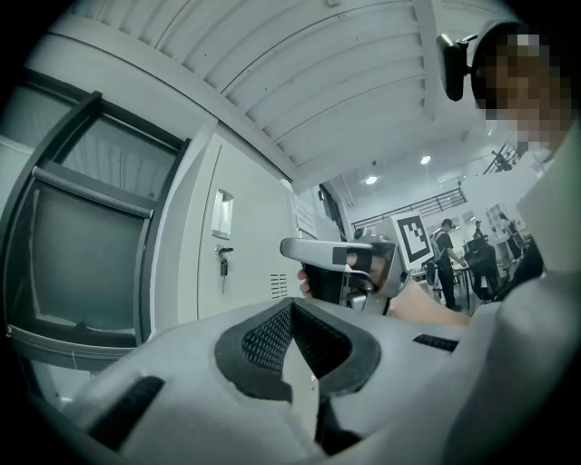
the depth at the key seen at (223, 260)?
Approximately 217 mm.
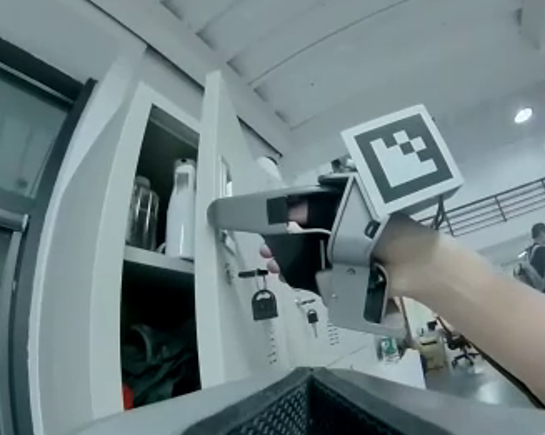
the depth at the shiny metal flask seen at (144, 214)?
Approximately 420 mm.
